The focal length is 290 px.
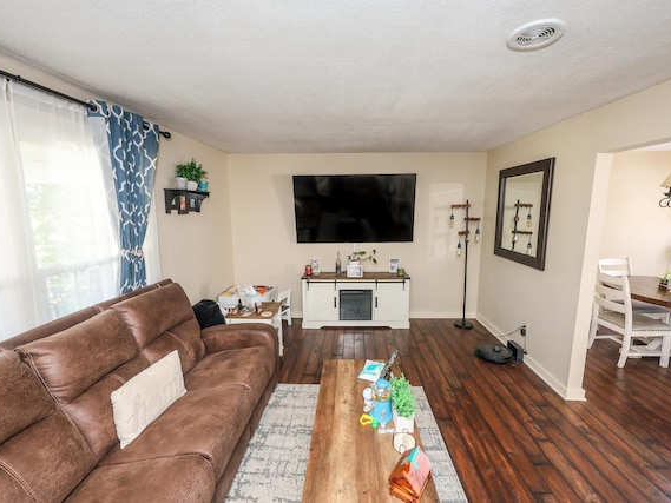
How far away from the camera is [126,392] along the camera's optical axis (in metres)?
1.57

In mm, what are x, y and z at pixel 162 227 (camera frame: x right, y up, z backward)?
(-1630, 224, -2813)

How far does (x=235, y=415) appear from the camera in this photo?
5.64ft

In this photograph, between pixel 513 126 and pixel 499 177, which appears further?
pixel 499 177

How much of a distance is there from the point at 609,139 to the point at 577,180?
37 centimetres

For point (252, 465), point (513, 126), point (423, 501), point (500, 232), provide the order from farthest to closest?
1. point (500, 232)
2. point (513, 126)
3. point (252, 465)
4. point (423, 501)

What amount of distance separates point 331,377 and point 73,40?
2369 mm

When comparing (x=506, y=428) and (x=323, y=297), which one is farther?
(x=323, y=297)

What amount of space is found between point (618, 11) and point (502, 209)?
271 centimetres

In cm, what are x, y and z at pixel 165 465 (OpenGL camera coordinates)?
(-76, -97, -134)

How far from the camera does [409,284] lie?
412cm

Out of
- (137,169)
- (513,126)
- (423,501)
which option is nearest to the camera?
(423,501)

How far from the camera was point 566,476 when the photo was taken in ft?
5.74

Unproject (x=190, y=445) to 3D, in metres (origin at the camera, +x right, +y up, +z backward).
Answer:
(-0.71, -0.95, -1.46)

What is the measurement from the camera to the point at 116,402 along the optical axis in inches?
60.1

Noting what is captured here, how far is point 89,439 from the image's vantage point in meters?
1.44

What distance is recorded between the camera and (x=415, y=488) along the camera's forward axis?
120 cm

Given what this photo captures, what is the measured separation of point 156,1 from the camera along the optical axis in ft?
3.63

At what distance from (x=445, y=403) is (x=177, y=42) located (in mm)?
2999

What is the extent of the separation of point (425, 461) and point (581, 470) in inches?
51.4

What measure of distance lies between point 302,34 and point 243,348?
7.32 feet

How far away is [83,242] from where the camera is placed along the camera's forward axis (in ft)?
6.54
